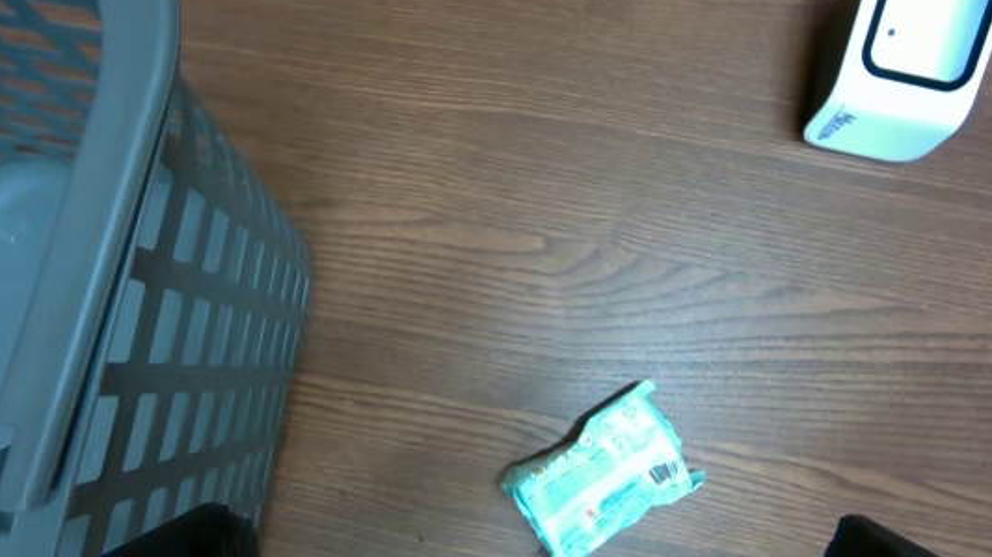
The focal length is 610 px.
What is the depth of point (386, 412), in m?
0.412
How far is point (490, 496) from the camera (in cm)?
41.0
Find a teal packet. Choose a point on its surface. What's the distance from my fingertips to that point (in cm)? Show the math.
Where the fingertips would meet: pixel (530, 542), depth: about 9.5 cm
Teal packet: pixel (583, 490), depth: about 38.3 cm
Ahead = object depth - fingertip depth = 38.3 - 9.5 = 28.8 cm
Right of the fingertips: about 3.1 cm
Down from the fingertips: about 6.9 cm
Distance = sqrt(ahead^2 + right^2 + down^2) = sqrt(28.8^2 + 3.1^2 + 6.9^2) = 29.8 cm
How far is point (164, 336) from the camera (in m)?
0.203
